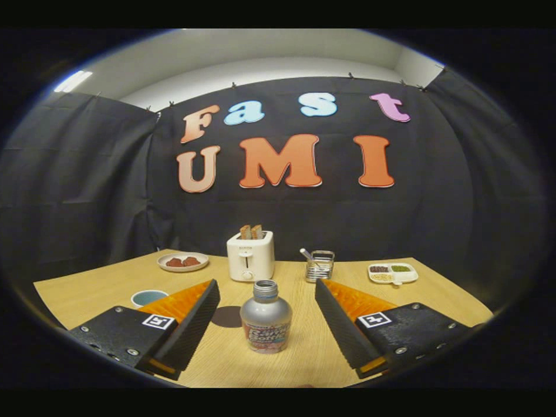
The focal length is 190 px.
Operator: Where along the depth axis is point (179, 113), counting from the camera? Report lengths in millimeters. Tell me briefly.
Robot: Roughly 991 mm from the viewpoint.
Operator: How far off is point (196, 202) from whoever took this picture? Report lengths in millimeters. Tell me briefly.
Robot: 983 mm, roughly.
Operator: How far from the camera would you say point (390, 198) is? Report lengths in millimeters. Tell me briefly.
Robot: Looks like 775 mm.
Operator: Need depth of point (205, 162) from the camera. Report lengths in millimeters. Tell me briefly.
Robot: Around 957 mm.
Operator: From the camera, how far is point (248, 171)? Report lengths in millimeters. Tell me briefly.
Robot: 905 mm.
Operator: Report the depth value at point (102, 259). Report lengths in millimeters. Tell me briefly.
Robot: I'd say 683 mm.
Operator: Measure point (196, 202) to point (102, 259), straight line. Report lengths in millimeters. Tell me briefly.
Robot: 691 mm
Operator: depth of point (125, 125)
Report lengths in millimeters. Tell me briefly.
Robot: Somewhere near 824 mm.
